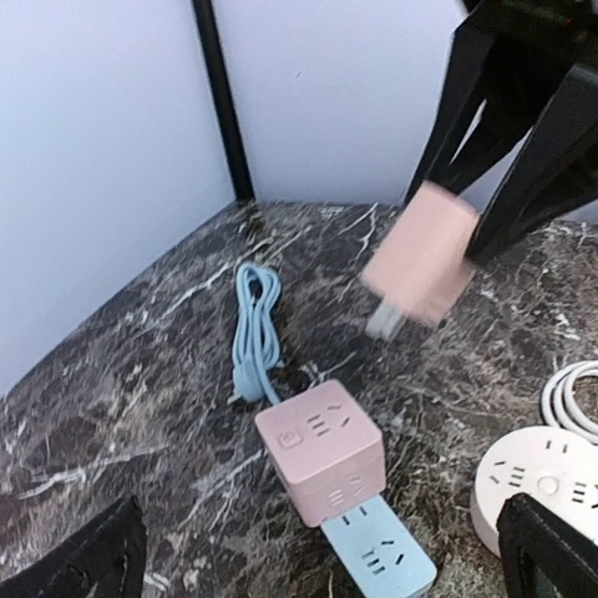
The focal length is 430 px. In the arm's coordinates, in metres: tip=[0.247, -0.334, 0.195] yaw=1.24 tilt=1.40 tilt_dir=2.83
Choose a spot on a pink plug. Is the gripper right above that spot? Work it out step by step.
Pink plug: at (417, 256)
Where the gripper would land: below the picture
Offset right in the picture ≈ 0.036 m
Offset up in the picture ≈ 0.080 m
Picture right, in the arm's axes = (cos(yaw), sin(yaw)) = (cos(1.24), sin(1.24)) = (0.325, 0.946)
Picture up, in the arm's axes = (-sin(yaw), cos(yaw)) = (-0.946, 0.325)
Move = offset right · picture right + offset up · picture up = 0.036 · (0.325, 0.946) + 0.080 · (-0.946, 0.325) = (-0.064, 0.060) m
New position = tip + move = (0.247, -0.334) + (-0.064, 0.060) = (0.183, -0.274) m
Length of the move = √((-0.064)² + 0.060²) = 0.088 m
Lined up (within 0.02 m)? 0.088 ≥ 0.02, so no
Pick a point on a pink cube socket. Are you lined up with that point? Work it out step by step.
Pink cube socket: at (322, 452)
Where the gripper would land: below the picture
Offset right in the picture ≈ -0.016 m
Offset up in the picture ≈ 0.095 m
Picture right, in the arm's axes = (cos(yaw), sin(yaw)) = (cos(1.24), sin(1.24)) = (0.325, 0.946)
Picture up, in the arm's axes = (-sin(yaw), cos(yaw)) = (-0.946, 0.325)
Move = offset right · picture right + offset up · picture up = -0.016 · (0.325, 0.946) + 0.095 · (-0.946, 0.325) = (-0.095, 0.016) m
New position = tip + move = (0.247, -0.334) + (-0.095, 0.016) = (0.152, -0.318) m
Length of the move = √((-0.095)² + 0.016²) = 0.096 m
Lined up (within 0.02 m)? 0.096 ≥ 0.02, so no
